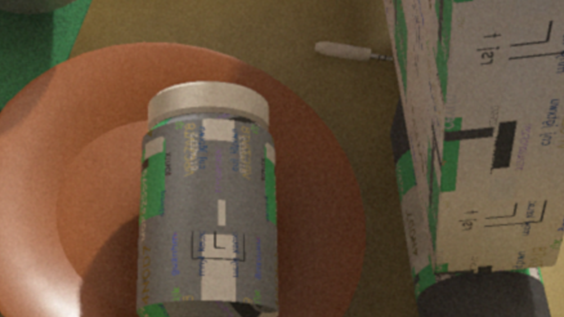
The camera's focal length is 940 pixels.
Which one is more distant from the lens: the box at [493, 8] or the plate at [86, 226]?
From the camera's viewpoint, the farther of the box at [493, 8] and the plate at [86, 226] is the plate.
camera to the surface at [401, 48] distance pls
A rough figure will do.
The camera depth at the surface at [401, 48] is 47 cm.
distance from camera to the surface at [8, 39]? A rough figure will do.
The image puts the surface at [8, 39] at a depth of 49 cm.
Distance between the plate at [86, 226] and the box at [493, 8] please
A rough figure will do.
A string stretched from the plate at [86, 226] to the box at [493, 8] would measure 24 cm.
